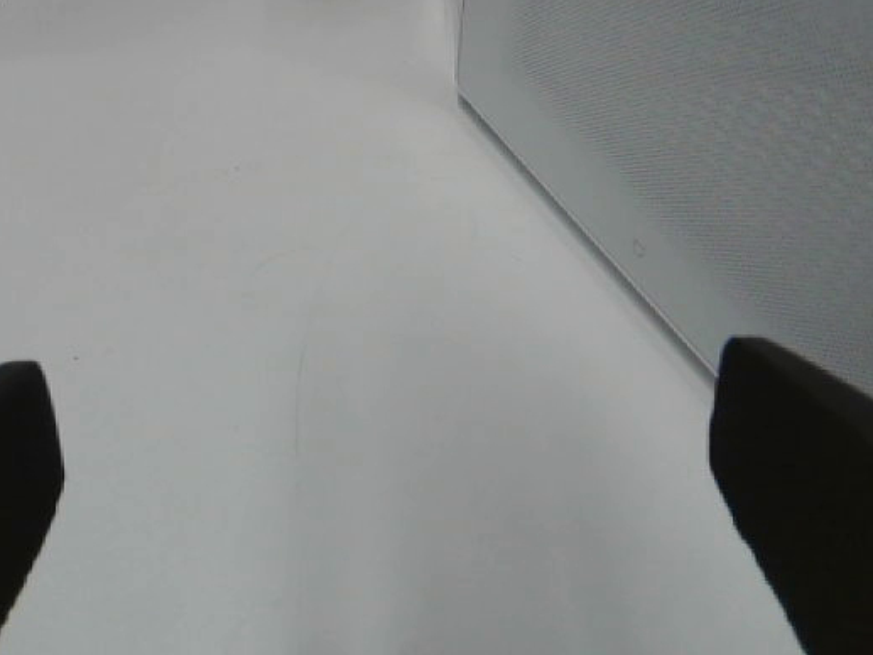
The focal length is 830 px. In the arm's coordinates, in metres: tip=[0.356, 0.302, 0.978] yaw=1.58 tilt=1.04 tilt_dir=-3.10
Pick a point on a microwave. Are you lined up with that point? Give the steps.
Microwave: at (694, 92)
Where the gripper would land if lowered straight down: below the image
Error right in the image ~ 0.126 m
Error up in the image ~ 0.220 m
Image right, in the arm's axes = (cos(yaw), sin(yaw)) = (cos(1.58), sin(1.58)) = (-0.009, 1.000)
Image up, in the arm's axes = (-sin(yaw), cos(yaw)) = (-1.000, -0.009)
Move = error right * image right + error up * image up = 0.126 * (-0.009, 1.000) + 0.220 * (-1.000, -0.009) = (-0.221, 0.124) m
Goal = tip + move = (0.356, 0.302) + (-0.221, 0.124) = (0.135, 0.426) m
Length of the move = sqrt((-0.221)**2 + 0.124**2) = 0.253 m
Lined up (within 0.02 m)? 0.253 >= 0.02, so no
